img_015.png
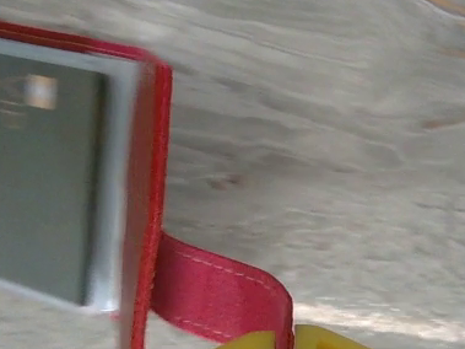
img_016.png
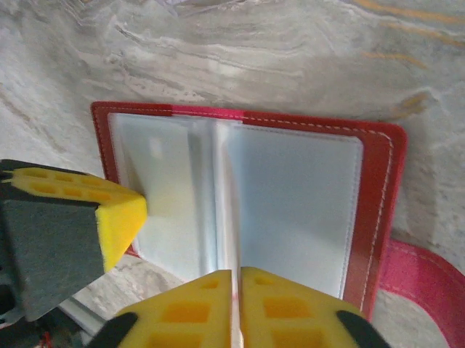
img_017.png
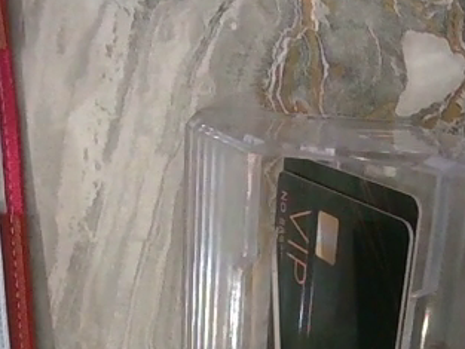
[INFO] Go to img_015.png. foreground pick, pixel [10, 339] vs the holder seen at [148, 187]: holder seen at [148, 187]
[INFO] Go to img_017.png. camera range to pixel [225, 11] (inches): 6
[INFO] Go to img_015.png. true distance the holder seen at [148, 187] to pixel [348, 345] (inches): 4
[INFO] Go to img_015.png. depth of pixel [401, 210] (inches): 6
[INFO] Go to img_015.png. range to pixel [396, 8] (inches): 6
